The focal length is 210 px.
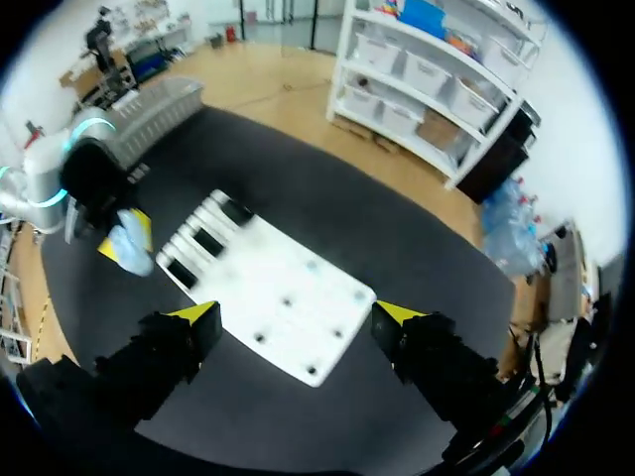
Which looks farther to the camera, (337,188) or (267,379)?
(337,188)

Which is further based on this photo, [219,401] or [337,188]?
[337,188]

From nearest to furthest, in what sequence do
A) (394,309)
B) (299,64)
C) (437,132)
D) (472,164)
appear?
(394,309) < (472,164) < (437,132) < (299,64)

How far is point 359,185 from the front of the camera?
14.18 inches

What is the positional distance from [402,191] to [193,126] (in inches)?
51.32

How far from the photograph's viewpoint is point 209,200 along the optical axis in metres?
0.315

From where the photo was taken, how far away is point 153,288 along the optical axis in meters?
0.255

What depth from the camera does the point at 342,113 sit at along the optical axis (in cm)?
144.6

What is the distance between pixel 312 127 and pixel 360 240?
4.785 feet

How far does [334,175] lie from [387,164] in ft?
4.101

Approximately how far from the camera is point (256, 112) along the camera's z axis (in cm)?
155.9

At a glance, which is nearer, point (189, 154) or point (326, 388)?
point (326, 388)

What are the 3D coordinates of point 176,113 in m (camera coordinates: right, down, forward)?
(-0.314, -0.288, 0.382)

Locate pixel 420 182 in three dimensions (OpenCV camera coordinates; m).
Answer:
(0.860, -0.361, 1.370)

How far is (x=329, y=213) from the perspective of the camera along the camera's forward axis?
0.331m

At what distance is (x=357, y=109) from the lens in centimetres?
136.3

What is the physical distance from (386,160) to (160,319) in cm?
162.3

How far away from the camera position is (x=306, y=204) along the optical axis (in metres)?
0.334

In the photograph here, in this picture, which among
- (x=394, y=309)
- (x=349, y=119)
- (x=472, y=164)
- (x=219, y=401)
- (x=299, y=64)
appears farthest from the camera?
(x=299, y=64)

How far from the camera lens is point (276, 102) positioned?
1.639 meters

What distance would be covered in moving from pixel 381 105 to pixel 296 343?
1.608 metres

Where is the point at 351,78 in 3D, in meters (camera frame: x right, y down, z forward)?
(0.334, -1.086, 1.178)

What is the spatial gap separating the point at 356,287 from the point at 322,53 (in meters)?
3.543
